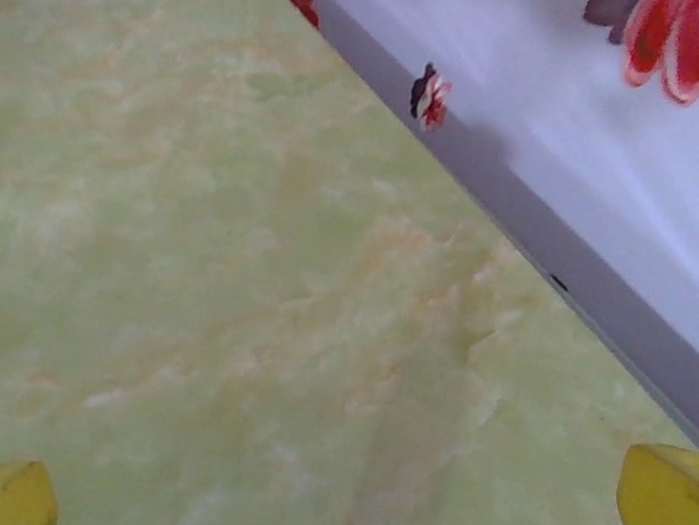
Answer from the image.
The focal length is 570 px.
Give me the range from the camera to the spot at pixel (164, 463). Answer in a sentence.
The distance from the camera to the spot at pixel (164, 463) is 19.0 centimetres.
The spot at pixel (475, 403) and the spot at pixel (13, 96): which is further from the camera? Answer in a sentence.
Out of the spot at pixel (475, 403) and the spot at pixel (13, 96), the one further from the camera is the spot at pixel (13, 96).
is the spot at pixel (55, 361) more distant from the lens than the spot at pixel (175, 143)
no
